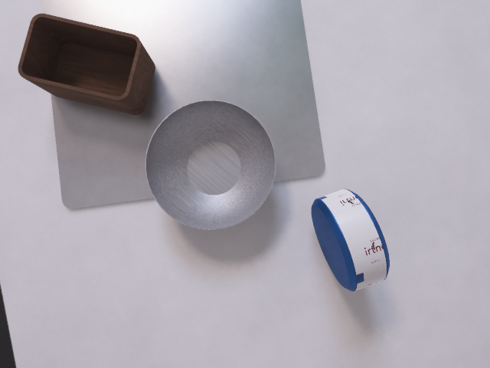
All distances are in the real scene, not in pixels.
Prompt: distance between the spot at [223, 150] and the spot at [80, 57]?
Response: Approx. 17.7 centimetres

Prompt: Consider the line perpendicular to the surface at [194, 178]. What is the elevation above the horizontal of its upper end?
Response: Approx. 90°

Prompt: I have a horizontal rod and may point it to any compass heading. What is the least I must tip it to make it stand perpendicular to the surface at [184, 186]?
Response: Approx. 59°

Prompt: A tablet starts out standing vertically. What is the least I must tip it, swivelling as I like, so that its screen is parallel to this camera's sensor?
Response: Approx. 87°

